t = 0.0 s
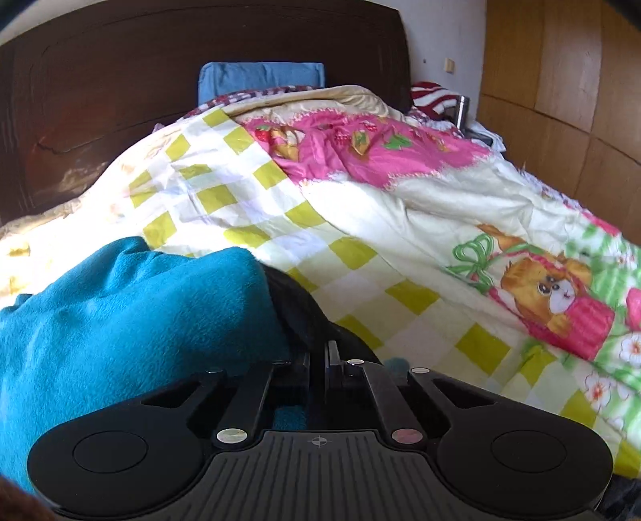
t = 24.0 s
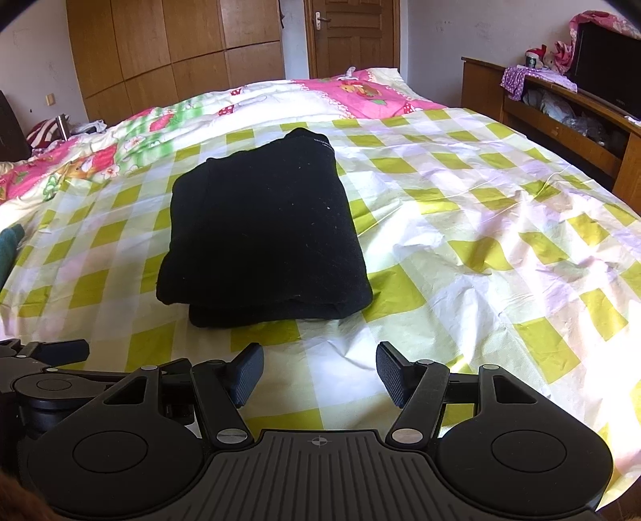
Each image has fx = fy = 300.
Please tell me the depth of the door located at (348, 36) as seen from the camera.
about 79.7 in

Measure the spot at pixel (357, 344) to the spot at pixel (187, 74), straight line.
about 91.1 in

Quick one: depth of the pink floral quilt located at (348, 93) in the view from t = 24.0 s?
about 24.1 in

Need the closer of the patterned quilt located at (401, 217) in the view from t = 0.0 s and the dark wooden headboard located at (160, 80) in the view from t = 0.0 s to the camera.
the patterned quilt

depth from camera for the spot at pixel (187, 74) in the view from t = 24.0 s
about 64.7 in

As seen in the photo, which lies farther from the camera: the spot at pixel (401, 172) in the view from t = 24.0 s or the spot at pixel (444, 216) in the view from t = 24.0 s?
the spot at pixel (401, 172) in the view from t = 24.0 s

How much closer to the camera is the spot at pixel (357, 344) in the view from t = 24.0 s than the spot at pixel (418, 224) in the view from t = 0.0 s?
8.0 in

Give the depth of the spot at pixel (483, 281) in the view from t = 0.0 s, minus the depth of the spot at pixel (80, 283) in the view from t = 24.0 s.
2.8 in

